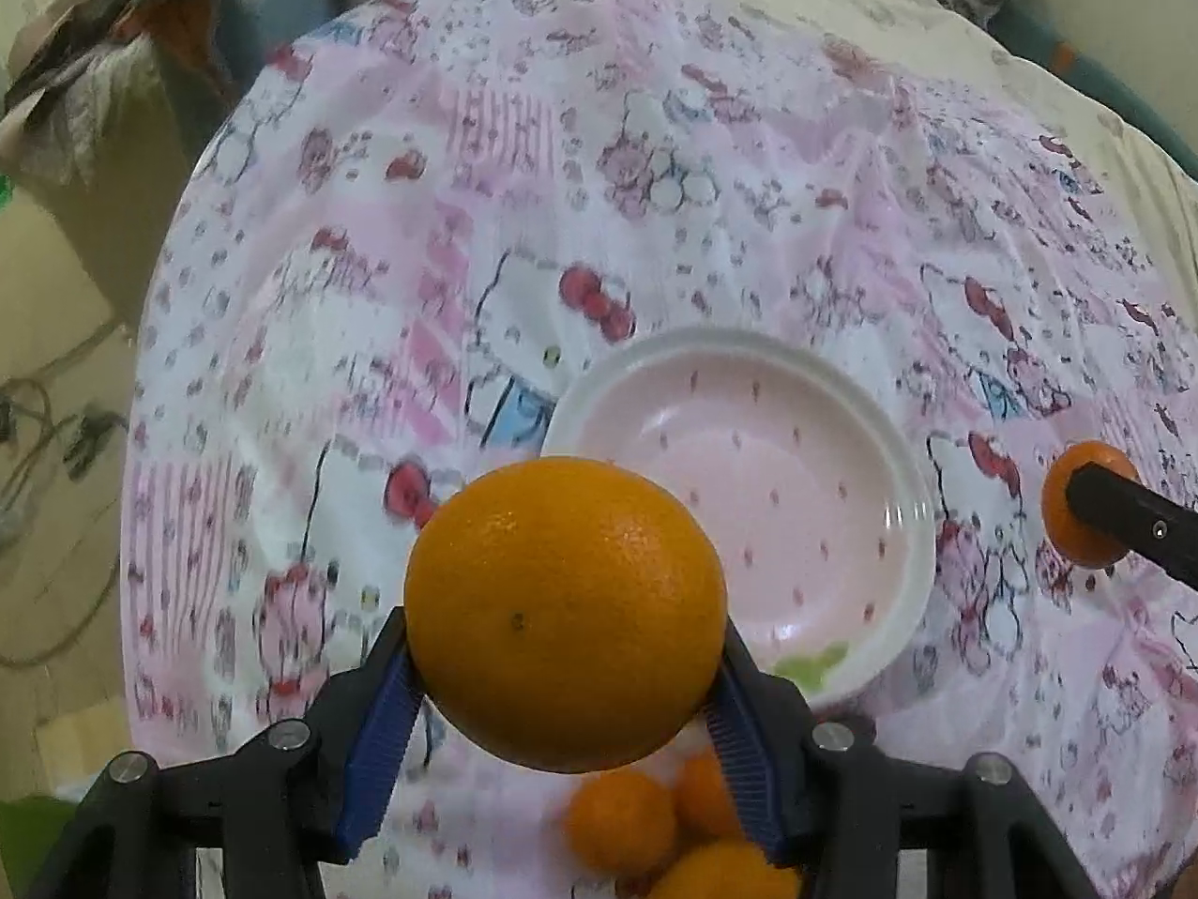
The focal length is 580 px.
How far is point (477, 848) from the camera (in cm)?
18.3
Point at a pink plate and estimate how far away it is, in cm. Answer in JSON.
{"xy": [808, 495], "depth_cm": 28.1}
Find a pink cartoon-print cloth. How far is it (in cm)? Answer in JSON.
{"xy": [506, 173], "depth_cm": 35.4}
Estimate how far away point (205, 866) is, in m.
0.18
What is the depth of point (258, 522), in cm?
23.3
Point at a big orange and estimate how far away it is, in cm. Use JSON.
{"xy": [563, 587], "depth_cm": 8.9}
